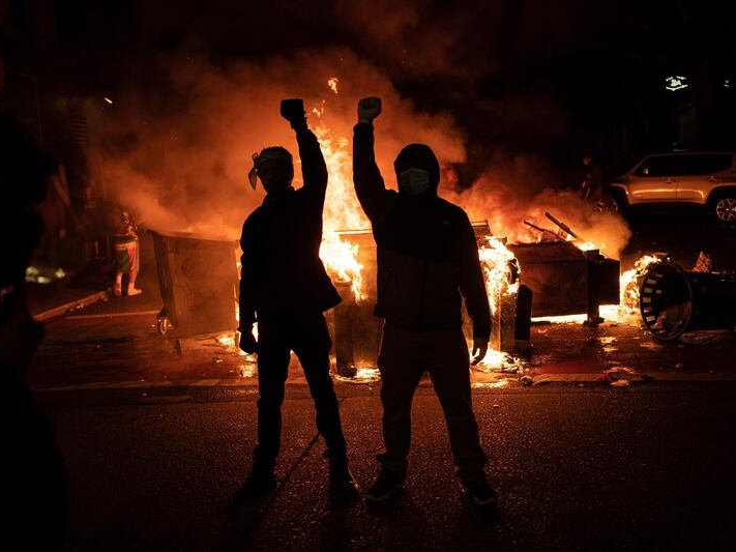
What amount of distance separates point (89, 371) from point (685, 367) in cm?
565

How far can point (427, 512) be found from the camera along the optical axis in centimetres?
358

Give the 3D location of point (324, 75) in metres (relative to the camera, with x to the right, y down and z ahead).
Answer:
(-0.69, -3.20, 11.16)

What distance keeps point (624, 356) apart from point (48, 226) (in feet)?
18.9

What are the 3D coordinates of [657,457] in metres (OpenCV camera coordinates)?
(1.72, 1.08, 4.16)

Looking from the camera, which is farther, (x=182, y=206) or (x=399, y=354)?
(x=182, y=206)

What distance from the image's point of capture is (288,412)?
526 centimetres

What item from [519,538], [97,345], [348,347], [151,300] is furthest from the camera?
[151,300]

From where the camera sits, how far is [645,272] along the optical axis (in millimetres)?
8068

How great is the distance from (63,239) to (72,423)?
3482 mm

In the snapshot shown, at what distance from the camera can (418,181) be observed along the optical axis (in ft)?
12.0

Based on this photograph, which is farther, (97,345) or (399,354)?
(97,345)

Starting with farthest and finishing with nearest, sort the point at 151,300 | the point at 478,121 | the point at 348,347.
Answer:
the point at 478,121
the point at 151,300
the point at 348,347

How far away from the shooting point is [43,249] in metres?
2.17

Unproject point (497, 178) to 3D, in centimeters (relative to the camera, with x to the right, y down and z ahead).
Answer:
(234, -176, 1268)

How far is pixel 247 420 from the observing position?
5130 mm

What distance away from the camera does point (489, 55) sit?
1331 cm

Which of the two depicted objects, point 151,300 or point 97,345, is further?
point 151,300

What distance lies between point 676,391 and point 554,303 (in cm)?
300

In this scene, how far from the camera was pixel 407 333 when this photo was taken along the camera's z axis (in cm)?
365

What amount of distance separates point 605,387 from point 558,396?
47 cm

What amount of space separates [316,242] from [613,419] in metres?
2.49

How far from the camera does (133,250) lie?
37.3 feet
